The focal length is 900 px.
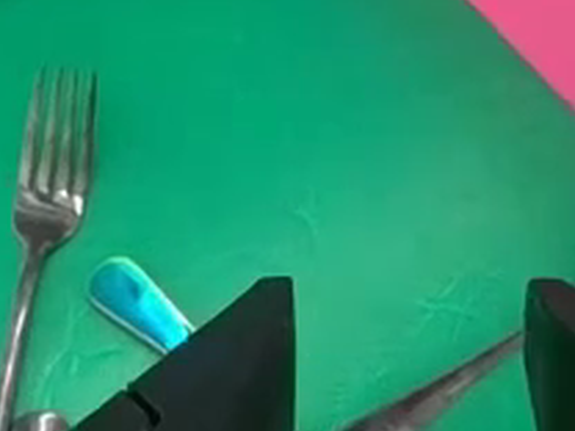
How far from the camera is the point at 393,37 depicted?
0.383 metres

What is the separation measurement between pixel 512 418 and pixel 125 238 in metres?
0.156

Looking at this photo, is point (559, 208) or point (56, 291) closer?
point (56, 291)

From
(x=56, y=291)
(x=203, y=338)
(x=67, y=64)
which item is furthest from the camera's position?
(x=67, y=64)

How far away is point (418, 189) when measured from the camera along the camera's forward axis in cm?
35.7

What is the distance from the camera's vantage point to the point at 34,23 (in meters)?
0.361

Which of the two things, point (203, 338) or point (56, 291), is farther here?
point (56, 291)

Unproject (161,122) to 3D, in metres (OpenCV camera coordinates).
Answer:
(-0.049, -0.037, 0.352)

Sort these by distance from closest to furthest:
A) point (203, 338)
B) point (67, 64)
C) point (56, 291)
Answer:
point (203, 338)
point (56, 291)
point (67, 64)

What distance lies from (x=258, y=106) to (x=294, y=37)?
0.123ft

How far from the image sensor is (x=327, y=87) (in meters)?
0.369

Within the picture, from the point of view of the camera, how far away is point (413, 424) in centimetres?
31.9

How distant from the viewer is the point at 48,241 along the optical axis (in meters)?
0.326

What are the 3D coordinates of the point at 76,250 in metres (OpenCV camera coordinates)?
(-0.076, 0.012, 0.330)

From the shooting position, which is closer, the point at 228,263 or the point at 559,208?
the point at 228,263

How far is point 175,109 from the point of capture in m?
0.355

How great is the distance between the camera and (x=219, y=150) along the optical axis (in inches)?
13.85

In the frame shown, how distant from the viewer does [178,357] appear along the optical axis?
0.084 meters

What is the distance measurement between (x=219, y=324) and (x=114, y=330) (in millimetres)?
236

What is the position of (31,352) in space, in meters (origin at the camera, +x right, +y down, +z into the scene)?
(-0.087, 0.046, 0.314)

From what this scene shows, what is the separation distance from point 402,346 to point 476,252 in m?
0.050

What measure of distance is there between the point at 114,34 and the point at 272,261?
114 mm
